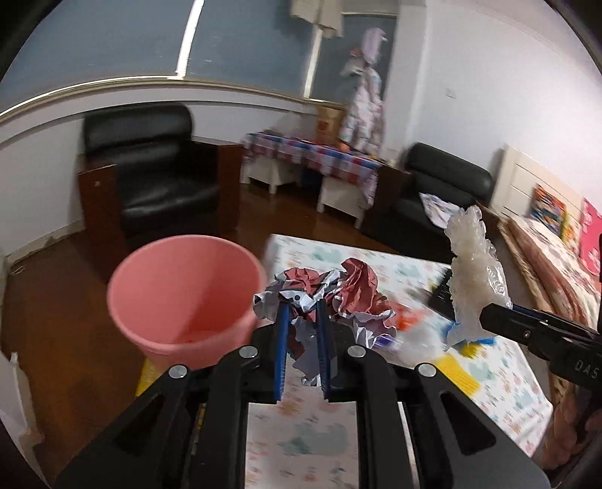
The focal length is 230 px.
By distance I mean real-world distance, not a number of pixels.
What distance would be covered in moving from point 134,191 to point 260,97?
5.052 ft

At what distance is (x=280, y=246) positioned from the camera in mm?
440

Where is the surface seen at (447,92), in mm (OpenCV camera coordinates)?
(1323, -1413, 1433)

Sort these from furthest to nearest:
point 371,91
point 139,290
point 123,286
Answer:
point 371,91 → point 139,290 → point 123,286

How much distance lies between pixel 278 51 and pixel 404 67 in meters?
1.228

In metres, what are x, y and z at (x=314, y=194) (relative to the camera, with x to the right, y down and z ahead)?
(0.131, -0.545, 2.317)

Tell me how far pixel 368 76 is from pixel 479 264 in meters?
2.042

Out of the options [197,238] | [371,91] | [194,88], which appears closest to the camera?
[197,238]

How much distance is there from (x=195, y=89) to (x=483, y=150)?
2442mm

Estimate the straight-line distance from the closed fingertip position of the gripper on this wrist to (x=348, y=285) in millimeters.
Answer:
32

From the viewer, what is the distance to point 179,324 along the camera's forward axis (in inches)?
15.66

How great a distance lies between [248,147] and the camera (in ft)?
6.712

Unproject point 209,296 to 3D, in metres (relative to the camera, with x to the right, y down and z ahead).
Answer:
(-0.174, 0.091, 0.404)

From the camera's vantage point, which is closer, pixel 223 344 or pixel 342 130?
pixel 223 344

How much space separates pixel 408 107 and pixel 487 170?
916mm

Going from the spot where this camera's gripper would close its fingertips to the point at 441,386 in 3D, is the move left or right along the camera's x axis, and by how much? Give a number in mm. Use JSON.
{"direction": "right", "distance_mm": 43}

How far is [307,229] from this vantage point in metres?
1.648

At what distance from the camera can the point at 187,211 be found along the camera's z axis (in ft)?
3.432

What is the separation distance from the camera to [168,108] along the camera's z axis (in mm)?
1169

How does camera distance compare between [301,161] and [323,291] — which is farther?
[301,161]

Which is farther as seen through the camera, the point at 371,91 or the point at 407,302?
the point at 371,91

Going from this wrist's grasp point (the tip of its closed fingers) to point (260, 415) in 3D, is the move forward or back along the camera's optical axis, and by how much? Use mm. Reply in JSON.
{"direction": "forward", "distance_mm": 51}

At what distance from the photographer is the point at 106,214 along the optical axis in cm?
70.1

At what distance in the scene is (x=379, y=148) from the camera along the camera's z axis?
73.84 inches

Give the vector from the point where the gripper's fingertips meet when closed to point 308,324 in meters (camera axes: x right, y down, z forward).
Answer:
(0.004, 0.005, -0.015)

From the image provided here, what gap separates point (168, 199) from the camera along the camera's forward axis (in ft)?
3.118

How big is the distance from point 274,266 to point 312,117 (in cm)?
256.3
